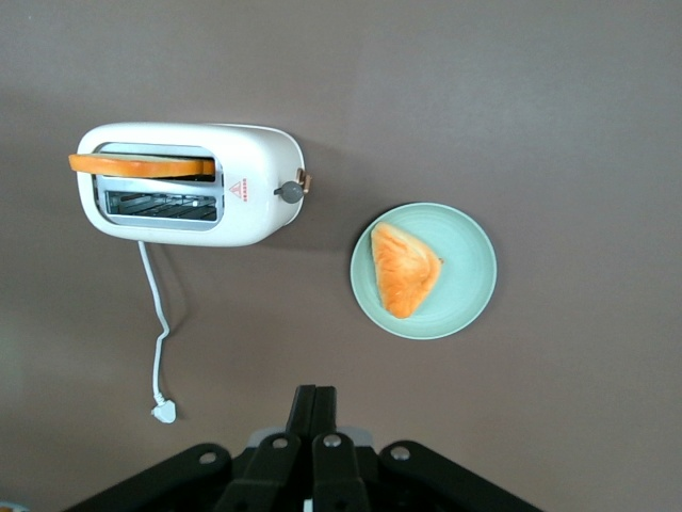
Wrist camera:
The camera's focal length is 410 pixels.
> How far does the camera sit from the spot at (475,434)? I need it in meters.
0.652 meters
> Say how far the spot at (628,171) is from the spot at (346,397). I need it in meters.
0.513 meters
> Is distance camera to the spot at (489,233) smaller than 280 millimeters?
No
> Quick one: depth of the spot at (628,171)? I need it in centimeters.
52.6 centimeters
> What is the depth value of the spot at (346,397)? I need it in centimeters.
66.0 centimeters
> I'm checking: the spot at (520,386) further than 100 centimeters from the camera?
No
